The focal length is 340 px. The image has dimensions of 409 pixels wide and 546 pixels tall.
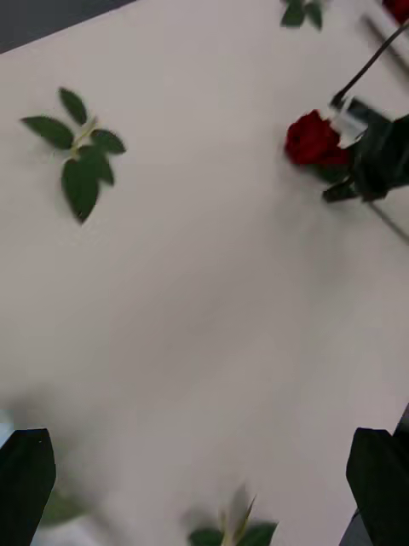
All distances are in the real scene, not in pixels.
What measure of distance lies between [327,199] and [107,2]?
439 mm

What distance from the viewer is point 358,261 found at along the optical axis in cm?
53.7

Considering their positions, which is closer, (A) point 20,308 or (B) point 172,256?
(A) point 20,308

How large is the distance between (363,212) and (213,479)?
0.468 metres

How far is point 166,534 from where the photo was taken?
34.7 cm

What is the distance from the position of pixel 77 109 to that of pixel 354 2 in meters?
0.687

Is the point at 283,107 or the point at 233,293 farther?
the point at 283,107

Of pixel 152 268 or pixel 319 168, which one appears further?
pixel 319 168

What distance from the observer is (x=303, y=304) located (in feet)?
1.572

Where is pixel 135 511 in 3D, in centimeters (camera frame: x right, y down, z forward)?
(-7.0, 24.6, 34.1)

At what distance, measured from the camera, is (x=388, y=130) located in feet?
1.338

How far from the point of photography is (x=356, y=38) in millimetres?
683

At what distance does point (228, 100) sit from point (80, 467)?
52.7cm

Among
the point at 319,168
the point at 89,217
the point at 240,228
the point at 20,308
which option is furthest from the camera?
the point at 319,168

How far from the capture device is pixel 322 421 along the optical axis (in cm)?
44.7

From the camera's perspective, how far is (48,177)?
389mm

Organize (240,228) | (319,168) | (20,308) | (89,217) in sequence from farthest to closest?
(319,168)
(240,228)
(89,217)
(20,308)

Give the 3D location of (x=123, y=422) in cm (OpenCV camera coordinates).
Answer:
(-8.5, 16.1, 35.7)

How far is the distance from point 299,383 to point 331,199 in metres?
0.289

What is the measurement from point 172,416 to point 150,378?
50mm

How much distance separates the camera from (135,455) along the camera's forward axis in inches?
13.92

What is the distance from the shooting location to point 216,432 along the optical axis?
15.40 inches

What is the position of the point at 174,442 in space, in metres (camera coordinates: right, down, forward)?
(-0.032, 0.189, 0.372)
